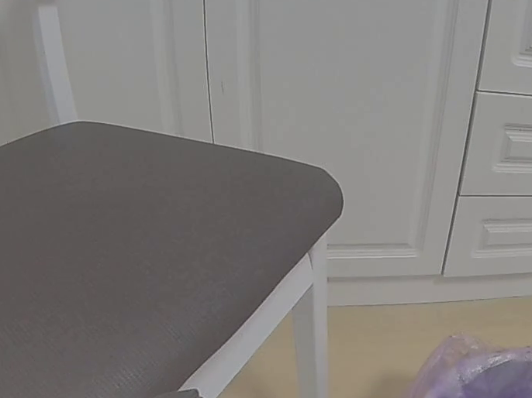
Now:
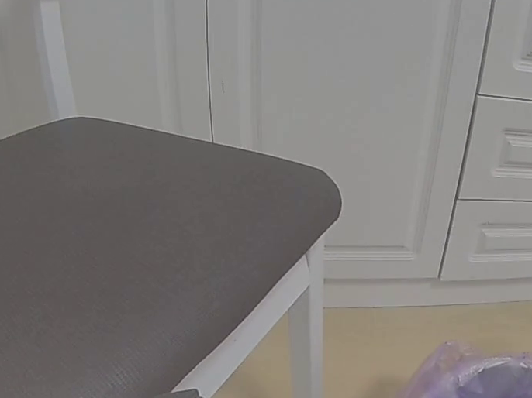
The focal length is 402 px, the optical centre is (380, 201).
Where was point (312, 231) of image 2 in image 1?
[315, 230]
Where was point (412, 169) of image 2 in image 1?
[413, 167]
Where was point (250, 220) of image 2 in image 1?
[253, 220]
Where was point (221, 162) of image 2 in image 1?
[222, 164]
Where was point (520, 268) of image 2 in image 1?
[523, 263]
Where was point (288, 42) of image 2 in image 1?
[286, 43]
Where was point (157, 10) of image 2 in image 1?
[155, 13]
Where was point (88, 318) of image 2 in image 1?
[93, 321]
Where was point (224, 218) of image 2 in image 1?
[227, 219]
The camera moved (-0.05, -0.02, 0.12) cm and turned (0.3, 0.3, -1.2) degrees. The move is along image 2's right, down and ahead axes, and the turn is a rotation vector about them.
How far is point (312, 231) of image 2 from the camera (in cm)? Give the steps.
In image 1: (315, 230)
Lens distortion: small
With the camera's turn undone = (315, 230) rotated by (-0.3, -0.3, 1.2) degrees = (312, 231)
Shift in x = 312 - 312 = 0 px, too small to triangulate
Depth by eye ~ 26.2 cm
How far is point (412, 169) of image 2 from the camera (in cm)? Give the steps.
In image 1: (413, 167)
Lens distortion: small
With the camera's turn undone = (413, 167) rotated by (-0.3, -0.3, 1.2) degrees = (412, 170)
Shift in y = 170 - 169 = 1 px, too small to triangulate
Depth by eye ~ 65.0 cm
